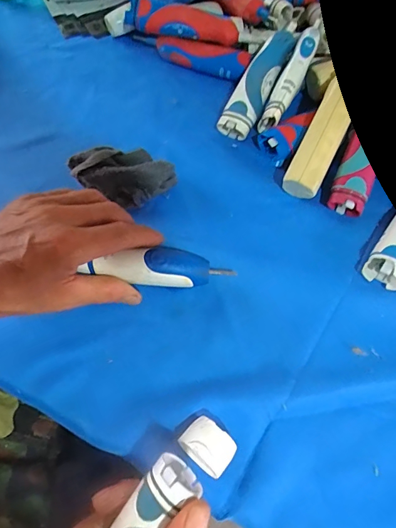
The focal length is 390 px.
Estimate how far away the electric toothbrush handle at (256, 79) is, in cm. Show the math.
Edges: (288, 31), (228, 137)
Physical span ≈ 13.2 cm
Apparent span = sqrt((288 - 228)^2 + (137 - 31)^2) = 122 px
Distance = focal length * physical span / apparent span = 390 * 13.2 / 122 = 42.2 cm
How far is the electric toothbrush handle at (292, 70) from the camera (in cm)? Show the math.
Edges: (319, 20), (261, 133)
Physical span ≈ 13.5 cm
Apparent span = sqrt((319 - 261)^2 + (133 - 20)^2) = 127 px
Distance = focal length * physical span / apparent span = 390 * 13.5 / 127 = 41.5 cm
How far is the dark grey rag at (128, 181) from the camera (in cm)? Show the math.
Edges: (78, 153), (159, 195)
Physical span ≈ 8.6 cm
Apparent span = sqrt((159 - 78)^2 + (195 - 153)^2) = 91 px
Distance = focal length * physical span / apparent span = 390 * 8.6 / 91 = 36.9 cm
